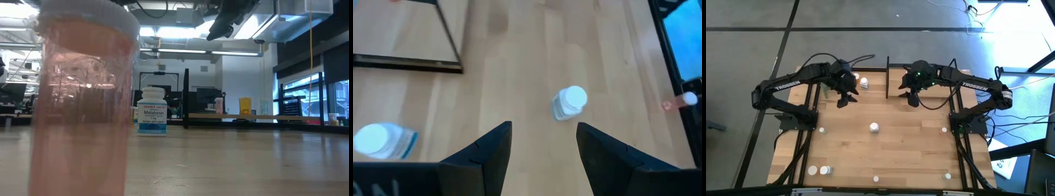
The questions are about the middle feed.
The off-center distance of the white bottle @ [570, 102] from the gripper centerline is 5.7 cm right.
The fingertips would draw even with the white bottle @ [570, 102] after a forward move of 17.6 cm.
